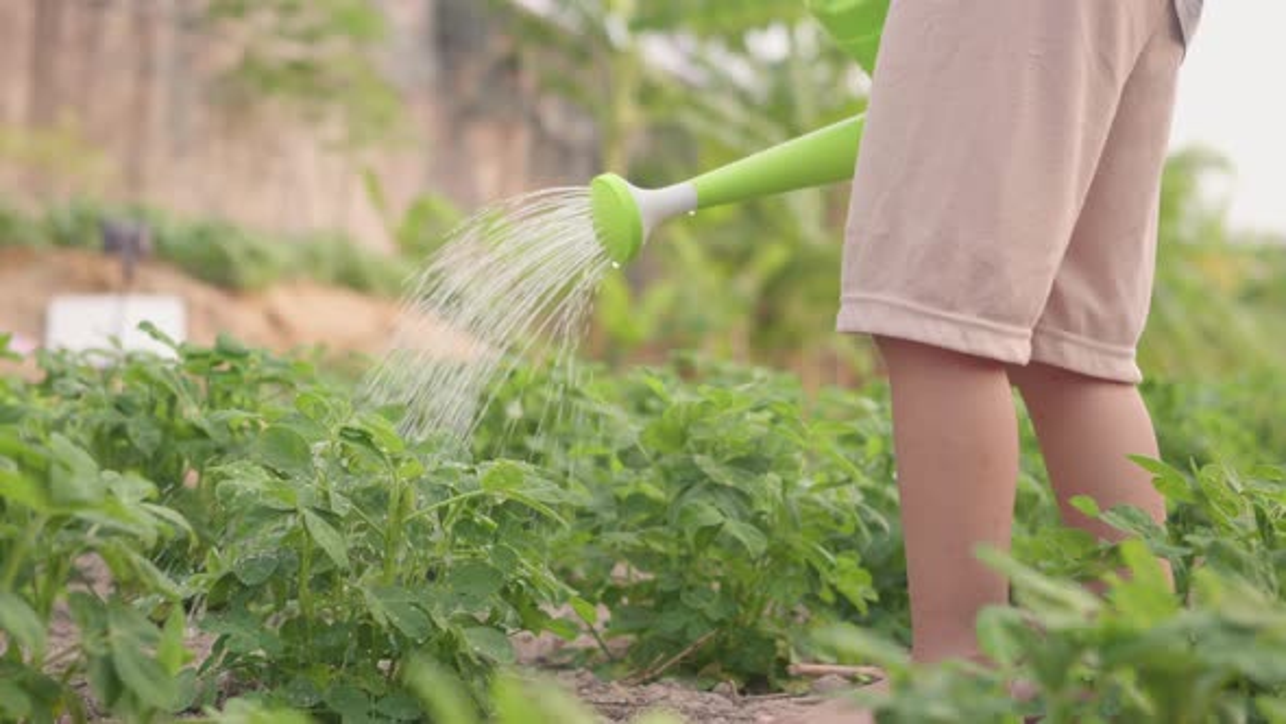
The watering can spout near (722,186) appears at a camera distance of 2.03 m.
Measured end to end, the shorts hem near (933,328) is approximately 0.17 m.
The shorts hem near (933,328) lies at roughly 1.75 m from the camera.
